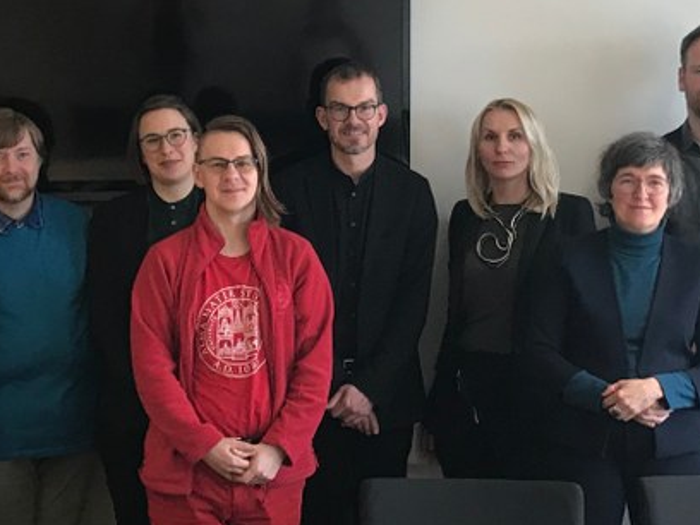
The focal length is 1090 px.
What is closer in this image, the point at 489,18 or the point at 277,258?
the point at 277,258

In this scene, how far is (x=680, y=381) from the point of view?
256 cm

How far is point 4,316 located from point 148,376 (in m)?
0.52

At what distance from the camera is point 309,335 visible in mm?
2511

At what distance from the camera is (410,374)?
9.74ft

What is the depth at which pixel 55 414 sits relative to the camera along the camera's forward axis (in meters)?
2.78

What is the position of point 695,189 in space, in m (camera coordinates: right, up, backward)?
(0.96, 0.20, -3.06)

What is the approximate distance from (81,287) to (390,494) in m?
1.11

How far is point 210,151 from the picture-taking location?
8.10 feet

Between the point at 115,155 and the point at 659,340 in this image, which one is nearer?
the point at 659,340

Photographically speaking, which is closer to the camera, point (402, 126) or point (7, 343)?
point (7, 343)

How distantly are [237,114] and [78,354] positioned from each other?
2.83 ft

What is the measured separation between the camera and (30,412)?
2.77m

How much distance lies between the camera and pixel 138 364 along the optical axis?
2462 mm

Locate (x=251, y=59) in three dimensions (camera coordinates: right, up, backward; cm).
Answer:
(-29, 59, -316)

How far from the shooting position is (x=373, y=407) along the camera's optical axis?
2.91 m

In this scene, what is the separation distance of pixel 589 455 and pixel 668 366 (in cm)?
28

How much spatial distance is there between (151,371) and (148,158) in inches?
24.6

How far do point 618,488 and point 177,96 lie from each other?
1.60 metres

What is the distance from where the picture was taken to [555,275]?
2.66m

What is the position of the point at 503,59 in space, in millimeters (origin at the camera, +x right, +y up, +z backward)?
(458, 607, -3259)
